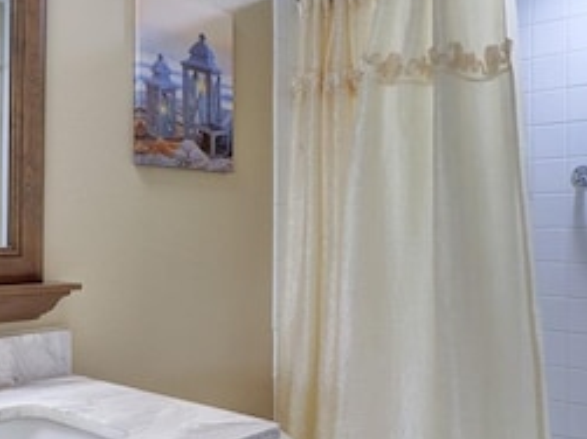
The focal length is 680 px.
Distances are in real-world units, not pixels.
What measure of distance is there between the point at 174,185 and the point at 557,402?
1.51 meters

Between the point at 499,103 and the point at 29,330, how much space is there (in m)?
1.13

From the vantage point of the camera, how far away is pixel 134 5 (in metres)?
1.54

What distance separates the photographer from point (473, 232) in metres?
1.59

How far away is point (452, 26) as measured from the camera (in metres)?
1.63

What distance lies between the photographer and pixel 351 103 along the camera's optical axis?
1.83 metres

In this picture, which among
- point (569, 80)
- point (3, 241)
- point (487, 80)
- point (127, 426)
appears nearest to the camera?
point (127, 426)

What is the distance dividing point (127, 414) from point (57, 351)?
1.08 feet

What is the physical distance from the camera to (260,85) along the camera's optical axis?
1.90 metres

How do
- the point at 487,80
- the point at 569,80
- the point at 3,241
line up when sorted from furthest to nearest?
1. the point at 569,80
2. the point at 487,80
3. the point at 3,241

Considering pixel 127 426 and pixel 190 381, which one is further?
pixel 190 381

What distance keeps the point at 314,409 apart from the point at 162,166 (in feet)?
2.58

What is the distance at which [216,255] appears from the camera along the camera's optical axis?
1.75 m

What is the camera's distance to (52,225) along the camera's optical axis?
1.37m

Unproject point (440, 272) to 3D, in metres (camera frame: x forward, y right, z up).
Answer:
(1.60, 0.34, -0.13)

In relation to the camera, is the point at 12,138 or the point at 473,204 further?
the point at 473,204

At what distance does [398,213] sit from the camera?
1.71 meters

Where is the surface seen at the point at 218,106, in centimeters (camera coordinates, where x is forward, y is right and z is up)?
(175, -20, 29)

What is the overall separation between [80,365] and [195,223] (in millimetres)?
455

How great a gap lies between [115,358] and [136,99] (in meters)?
0.59

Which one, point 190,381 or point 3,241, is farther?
point 190,381

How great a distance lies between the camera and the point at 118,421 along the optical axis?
1.07 metres

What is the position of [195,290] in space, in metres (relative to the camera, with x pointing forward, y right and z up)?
(1.69, -0.25, -0.18)
